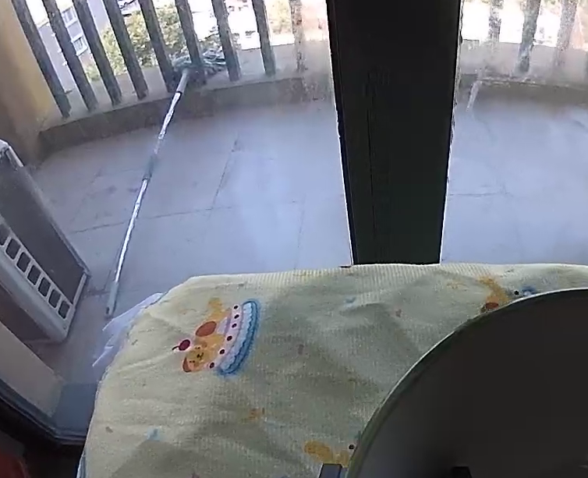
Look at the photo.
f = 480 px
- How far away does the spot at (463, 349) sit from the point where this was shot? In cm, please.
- 9.8 cm
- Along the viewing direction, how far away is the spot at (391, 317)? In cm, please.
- 18.3 cm
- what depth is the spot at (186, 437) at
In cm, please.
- 15.6 cm
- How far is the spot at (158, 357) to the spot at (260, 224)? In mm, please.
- 1160 mm
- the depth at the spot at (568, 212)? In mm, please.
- 1197 mm
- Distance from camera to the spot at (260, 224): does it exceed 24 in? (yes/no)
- yes
